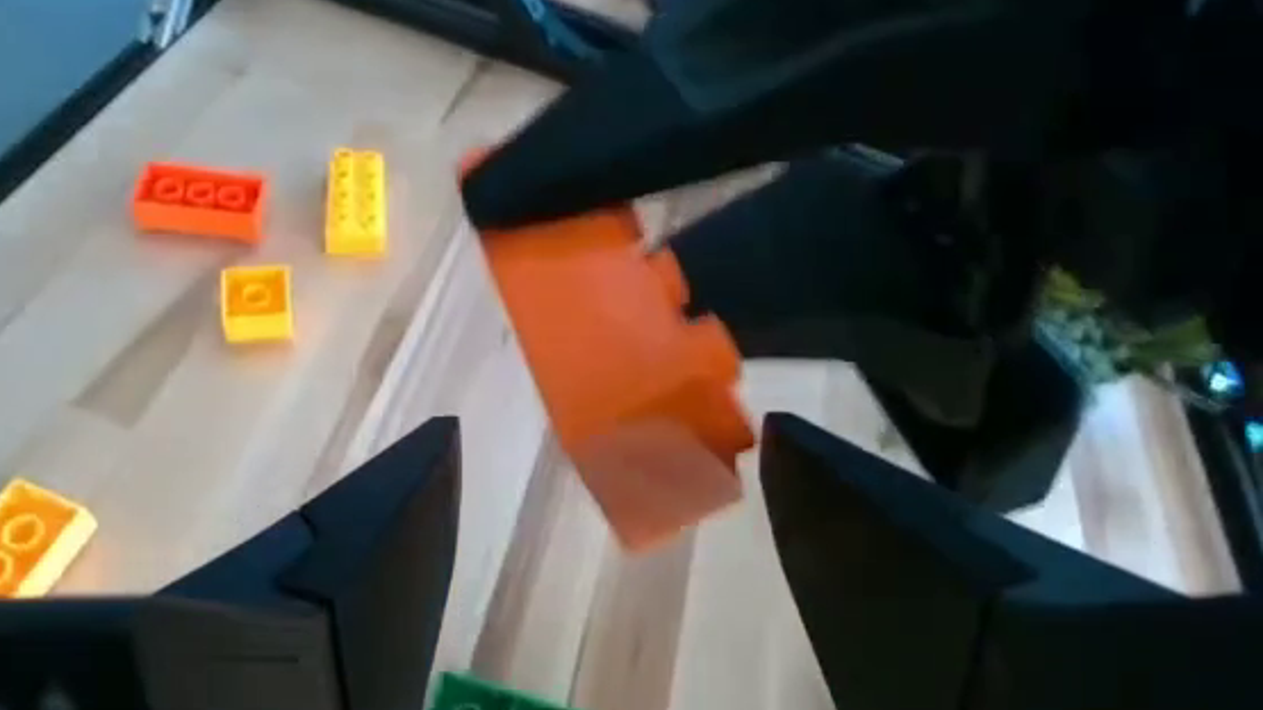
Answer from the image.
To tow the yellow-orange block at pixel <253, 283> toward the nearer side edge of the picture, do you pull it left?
Yes
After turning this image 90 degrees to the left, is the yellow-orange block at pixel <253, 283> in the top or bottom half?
Bottom
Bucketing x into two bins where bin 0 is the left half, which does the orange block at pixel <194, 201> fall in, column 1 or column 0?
Column 0
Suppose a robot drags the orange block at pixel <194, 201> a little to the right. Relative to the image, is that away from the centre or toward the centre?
Toward the centre
